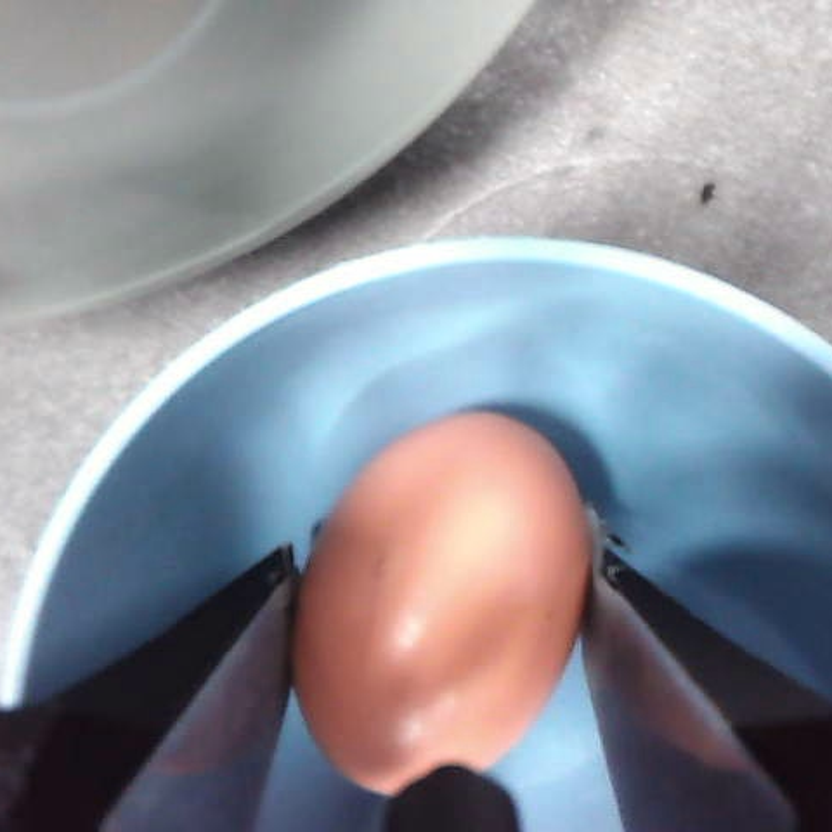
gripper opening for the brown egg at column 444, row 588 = 4.0 centimeters
